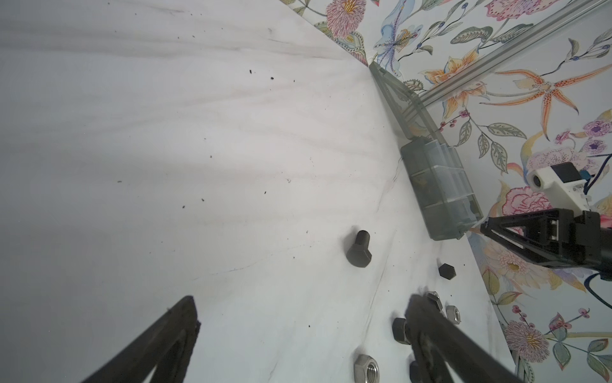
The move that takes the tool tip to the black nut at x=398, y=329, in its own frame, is 11.5 cm right, 16.7 cm down and 9.3 cm forward.
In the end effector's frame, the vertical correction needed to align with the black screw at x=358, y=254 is 8.1 cm down.
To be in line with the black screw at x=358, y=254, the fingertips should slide 6.2 cm right.
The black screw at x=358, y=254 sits 23.6 cm from the camera.
